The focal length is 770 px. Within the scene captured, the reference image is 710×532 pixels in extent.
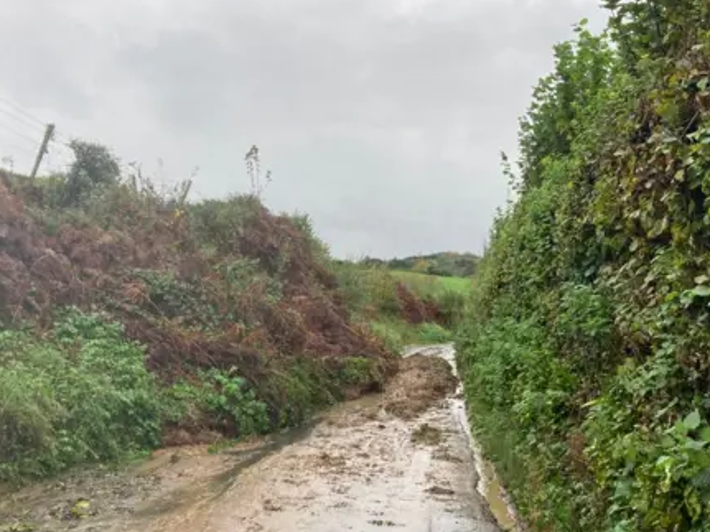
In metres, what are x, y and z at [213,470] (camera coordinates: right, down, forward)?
(-2.16, 3.11, 11.52)

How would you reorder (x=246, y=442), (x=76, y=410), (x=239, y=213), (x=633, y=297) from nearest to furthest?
(x=633, y=297)
(x=76, y=410)
(x=246, y=442)
(x=239, y=213)

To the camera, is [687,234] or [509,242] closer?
[687,234]

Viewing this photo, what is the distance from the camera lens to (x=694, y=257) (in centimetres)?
463

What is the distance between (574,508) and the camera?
6.29 m

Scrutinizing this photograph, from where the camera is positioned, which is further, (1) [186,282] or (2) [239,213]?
(2) [239,213]

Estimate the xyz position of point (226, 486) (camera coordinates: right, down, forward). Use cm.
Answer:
(-177, 305, 1045)

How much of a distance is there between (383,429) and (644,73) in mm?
10123

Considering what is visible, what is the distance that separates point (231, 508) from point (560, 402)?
421 cm

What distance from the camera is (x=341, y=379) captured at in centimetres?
1907

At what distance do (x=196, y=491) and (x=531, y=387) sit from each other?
15.3 ft

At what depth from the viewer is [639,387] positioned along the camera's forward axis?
498 centimetres

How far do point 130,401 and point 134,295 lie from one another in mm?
3892

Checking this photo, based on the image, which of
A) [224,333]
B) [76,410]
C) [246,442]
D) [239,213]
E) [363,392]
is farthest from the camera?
[239,213]

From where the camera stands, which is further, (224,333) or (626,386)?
(224,333)

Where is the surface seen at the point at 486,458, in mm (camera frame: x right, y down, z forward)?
(2023, 2969, 11814)

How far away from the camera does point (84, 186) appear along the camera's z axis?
19655 mm

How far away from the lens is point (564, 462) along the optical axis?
7047 millimetres

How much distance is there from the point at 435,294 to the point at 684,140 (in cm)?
4482

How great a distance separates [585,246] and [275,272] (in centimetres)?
1635

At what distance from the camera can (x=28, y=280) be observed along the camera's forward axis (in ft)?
44.6

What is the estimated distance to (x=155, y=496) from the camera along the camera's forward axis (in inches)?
386

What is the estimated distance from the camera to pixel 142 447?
39.6 feet
